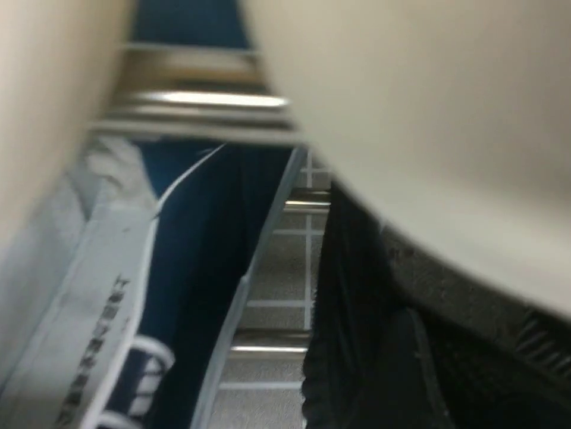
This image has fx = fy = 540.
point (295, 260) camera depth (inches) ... 11
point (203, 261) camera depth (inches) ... 6
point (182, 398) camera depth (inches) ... 6
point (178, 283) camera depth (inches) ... 6
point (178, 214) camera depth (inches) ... 6
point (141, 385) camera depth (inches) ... 5
